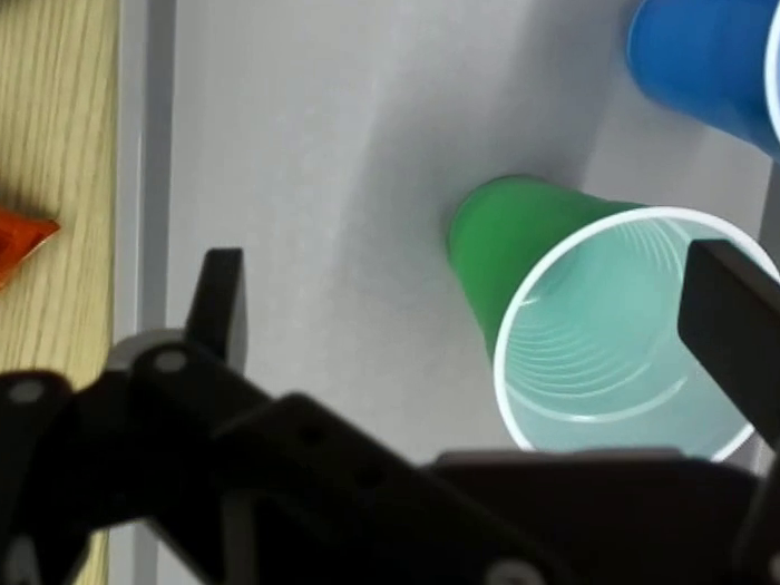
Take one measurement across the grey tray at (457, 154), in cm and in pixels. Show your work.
Physical span ≈ 28.4 cm
Edge pixels: (119, 144), (771, 164)
Span in pixels = √((771 - 119)² + (164 - 144)²) = 652 px
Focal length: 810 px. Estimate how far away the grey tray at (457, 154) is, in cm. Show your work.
Depth = focal length × physical span / span in pixels = 810 × 28.4 / 652 = 35.3 cm
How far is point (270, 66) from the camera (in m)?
0.330
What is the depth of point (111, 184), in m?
0.337
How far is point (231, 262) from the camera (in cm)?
14.9
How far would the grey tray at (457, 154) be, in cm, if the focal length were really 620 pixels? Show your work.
Depth = focal length × physical span / span in pixels = 620 × 28.4 / 652 = 27.0 cm
